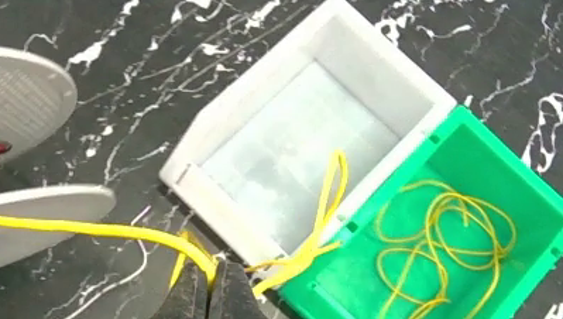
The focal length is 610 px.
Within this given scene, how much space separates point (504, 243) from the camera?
19.18 inches

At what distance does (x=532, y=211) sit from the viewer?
450 mm

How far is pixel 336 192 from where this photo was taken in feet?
1.60

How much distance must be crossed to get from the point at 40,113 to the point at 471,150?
0.30m

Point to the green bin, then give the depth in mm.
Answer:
[521,205], 455 mm

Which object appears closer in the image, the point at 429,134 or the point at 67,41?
the point at 429,134

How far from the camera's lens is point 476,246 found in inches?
19.26

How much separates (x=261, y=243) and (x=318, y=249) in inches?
1.79

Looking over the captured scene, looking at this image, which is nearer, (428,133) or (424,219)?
(428,133)

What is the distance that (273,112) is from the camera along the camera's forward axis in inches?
19.81

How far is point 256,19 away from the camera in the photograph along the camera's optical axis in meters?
0.53

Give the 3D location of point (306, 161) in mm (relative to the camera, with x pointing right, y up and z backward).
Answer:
(20, -2, -495)

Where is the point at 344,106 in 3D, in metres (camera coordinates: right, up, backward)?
(0.052, 0.043, -0.515)

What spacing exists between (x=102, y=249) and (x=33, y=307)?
64 mm

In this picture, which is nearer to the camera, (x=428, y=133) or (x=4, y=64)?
(x=4, y=64)

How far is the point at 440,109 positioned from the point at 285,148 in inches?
4.91

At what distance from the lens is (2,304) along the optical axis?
16.72 inches

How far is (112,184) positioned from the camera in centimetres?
46.6
